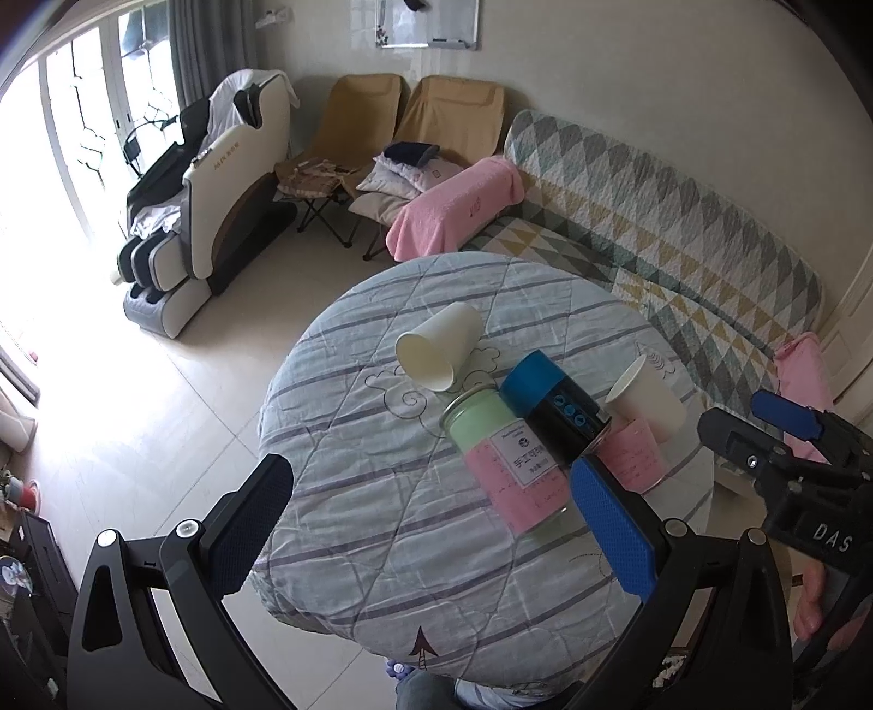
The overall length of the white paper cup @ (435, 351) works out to four inches.
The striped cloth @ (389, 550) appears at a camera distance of ten inches.
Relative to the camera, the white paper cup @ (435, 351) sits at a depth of thirteen inches.
